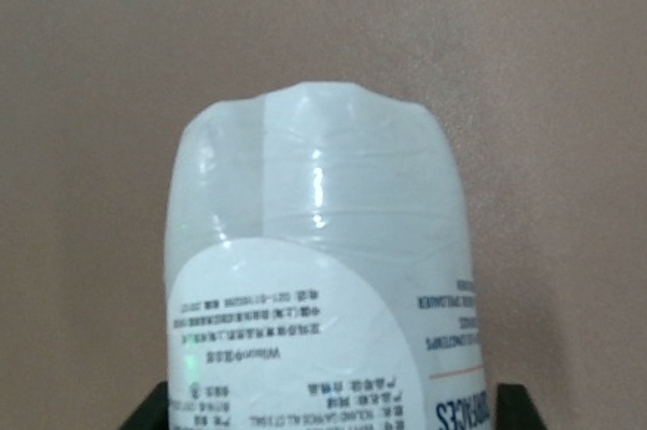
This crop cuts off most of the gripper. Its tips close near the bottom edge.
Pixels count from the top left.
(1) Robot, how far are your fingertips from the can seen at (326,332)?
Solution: The can seen at (326,332) lies roughly 7.2 centimeters from the fingertips.
